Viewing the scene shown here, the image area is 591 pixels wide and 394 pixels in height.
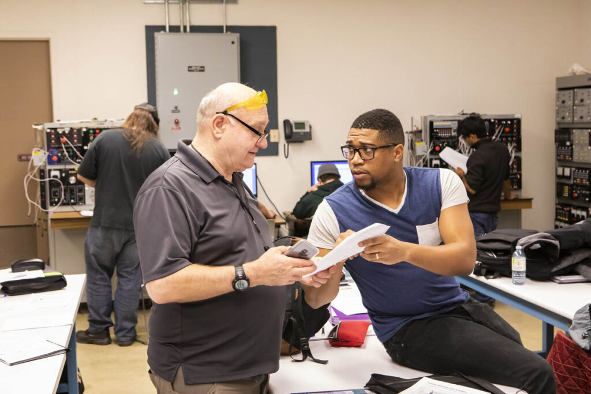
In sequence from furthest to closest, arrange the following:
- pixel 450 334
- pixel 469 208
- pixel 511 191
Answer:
pixel 511 191 → pixel 469 208 → pixel 450 334

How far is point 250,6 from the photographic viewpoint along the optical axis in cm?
627

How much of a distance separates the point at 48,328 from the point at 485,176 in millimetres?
4332

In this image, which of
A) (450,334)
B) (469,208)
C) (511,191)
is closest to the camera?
(450,334)

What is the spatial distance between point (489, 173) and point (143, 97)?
368cm

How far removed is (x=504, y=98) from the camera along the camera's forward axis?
272 inches

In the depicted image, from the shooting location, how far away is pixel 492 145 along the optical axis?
5539 mm

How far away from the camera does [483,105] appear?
6.85 metres

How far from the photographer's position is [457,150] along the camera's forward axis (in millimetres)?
6266

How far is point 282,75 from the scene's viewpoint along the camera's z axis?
6.40 metres

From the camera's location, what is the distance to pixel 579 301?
2.61m

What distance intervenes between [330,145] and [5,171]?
141 inches

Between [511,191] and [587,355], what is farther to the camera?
[511,191]

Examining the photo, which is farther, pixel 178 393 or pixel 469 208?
pixel 469 208

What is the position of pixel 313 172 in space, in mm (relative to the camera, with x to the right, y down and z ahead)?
(203, -270, 6316)

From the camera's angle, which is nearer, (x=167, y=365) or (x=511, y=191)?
(x=167, y=365)

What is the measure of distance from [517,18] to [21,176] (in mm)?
6052

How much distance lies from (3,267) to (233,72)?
3294mm

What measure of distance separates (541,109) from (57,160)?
5.58 metres

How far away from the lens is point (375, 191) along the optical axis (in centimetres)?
230

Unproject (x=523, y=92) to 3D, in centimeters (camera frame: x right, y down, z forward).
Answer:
(279, -129, 693)

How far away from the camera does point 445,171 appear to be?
2.37 meters

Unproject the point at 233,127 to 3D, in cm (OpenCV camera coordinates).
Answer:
(-20, -23, 187)
